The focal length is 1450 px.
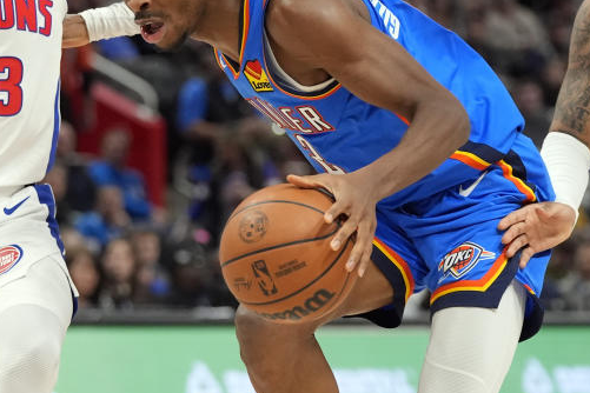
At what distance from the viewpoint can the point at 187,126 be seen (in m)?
13.6

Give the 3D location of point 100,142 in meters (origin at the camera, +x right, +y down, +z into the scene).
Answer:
(-1.86, -0.51, 13.80)

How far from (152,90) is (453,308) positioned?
394 inches

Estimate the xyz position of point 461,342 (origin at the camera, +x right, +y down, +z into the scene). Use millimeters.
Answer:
(508, 448, 4503)

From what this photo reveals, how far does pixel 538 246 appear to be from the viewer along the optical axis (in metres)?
4.69

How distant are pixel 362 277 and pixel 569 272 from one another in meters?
8.53

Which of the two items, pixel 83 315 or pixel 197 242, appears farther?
pixel 197 242

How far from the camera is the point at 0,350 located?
4.34 m

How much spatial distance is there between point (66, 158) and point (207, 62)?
2796mm

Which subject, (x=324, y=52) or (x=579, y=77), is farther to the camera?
(x=579, y=77)

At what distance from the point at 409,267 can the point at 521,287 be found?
0.37 meters

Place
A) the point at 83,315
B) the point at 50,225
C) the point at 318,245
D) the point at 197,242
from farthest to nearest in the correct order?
the point at 197,242 → the point at 83,315 → the point at 50,225 → the point at 318,245

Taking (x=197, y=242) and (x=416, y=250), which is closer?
(x=416, y=250)

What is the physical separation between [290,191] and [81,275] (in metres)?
5.70

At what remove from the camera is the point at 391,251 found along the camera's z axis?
4803mm

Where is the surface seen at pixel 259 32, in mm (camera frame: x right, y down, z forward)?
(-107, -501, 4415)

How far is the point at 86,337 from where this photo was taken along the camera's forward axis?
9032mm

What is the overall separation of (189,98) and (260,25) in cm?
928

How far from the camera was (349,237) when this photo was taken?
4087mm

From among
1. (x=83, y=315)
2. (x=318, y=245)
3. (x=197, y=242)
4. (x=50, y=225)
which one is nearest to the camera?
(x=318, y=245)

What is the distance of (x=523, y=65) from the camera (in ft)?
54.6

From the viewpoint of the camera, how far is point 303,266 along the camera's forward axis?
4.09m

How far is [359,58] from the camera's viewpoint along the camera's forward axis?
4202 mm
